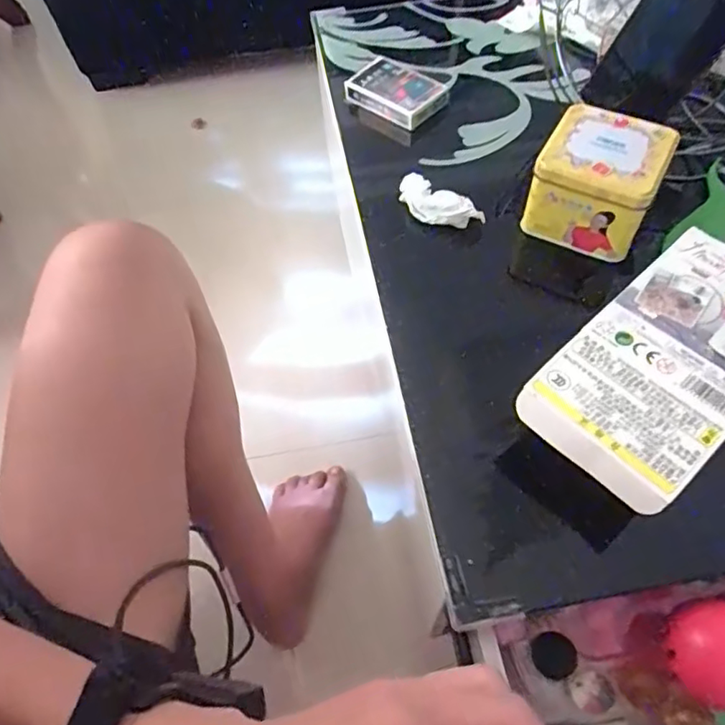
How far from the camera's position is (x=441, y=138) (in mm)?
556

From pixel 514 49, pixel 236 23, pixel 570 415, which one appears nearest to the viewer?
pixel 570 415

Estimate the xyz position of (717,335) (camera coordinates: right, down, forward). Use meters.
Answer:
(0.219, -0.017, 0.351)

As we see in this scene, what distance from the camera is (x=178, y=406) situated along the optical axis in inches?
19.42

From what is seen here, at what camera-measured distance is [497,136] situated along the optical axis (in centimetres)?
55.4

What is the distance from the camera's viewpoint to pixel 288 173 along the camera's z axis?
1.060 meters

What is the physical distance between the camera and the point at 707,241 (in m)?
0.395

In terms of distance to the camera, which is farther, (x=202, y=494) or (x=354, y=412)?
(x=354, y=412)

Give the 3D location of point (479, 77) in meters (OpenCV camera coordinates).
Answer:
(0.122, -0.298, 0.595)

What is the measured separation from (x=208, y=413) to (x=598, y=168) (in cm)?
37.3

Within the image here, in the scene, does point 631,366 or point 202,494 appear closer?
point 631,366

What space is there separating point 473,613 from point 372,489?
1.306 ft

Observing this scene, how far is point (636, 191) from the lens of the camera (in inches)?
16.18

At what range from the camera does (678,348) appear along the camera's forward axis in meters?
0.349

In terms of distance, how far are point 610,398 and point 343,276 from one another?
61.9 cm

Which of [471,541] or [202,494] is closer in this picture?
[471,541]

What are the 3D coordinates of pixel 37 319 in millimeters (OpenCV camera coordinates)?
(-246, -33, 431)

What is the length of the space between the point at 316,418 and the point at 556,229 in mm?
430

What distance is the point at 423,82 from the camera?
0.571 metres

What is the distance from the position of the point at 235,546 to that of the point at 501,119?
498 millimetres

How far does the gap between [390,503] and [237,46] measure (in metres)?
1.089

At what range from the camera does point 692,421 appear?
1.065ft

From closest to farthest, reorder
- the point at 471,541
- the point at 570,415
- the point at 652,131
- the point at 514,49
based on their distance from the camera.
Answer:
the point at 570,415 → the point at 471,541 → the point at 652,131 → the point at 514,49
